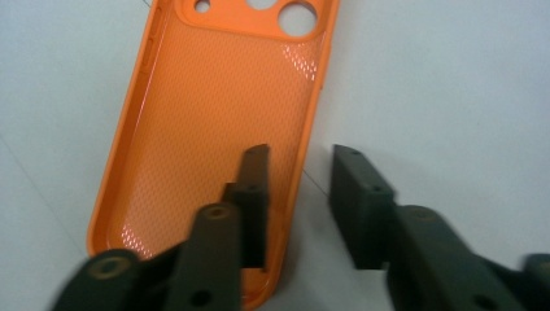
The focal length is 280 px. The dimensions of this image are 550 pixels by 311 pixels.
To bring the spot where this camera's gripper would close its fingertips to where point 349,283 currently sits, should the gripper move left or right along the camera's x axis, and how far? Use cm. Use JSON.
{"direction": "right", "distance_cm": 2.0}

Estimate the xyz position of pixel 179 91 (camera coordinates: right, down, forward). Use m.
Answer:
(-0.041, -0.028, 0.123)

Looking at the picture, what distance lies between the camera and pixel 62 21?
0.135 m

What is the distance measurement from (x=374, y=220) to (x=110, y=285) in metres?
0.059

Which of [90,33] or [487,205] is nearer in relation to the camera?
[487,205]

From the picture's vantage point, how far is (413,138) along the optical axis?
0.111 meters

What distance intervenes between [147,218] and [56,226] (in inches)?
1.68

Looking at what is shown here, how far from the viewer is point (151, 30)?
12.3 cm

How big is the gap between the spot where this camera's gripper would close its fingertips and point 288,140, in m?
0.013

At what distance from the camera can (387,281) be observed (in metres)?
0.072

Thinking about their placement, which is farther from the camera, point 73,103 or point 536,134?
point 73,103

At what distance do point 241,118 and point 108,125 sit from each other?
0.201 ft

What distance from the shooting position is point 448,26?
0.381 feet

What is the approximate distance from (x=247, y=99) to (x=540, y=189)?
0.384ft

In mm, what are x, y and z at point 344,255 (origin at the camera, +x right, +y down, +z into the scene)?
(27, 39, 108)

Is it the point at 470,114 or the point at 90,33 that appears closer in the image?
the point at 470,114

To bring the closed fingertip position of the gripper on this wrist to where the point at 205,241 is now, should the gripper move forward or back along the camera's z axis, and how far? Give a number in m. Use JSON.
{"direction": "back", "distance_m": 0.053}

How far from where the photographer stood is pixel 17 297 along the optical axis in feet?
0.389

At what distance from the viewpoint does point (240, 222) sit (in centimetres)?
6.6

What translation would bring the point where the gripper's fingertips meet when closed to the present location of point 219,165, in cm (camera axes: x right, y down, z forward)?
(-3.1, -0.2, 0.4)

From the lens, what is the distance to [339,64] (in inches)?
4.67

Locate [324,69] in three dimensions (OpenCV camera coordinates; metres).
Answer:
(0.021, -0.035, 0.115)

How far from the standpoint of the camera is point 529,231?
103mm

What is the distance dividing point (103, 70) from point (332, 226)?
0.405 feet

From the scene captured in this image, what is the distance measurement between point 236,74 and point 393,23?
70 millimetres
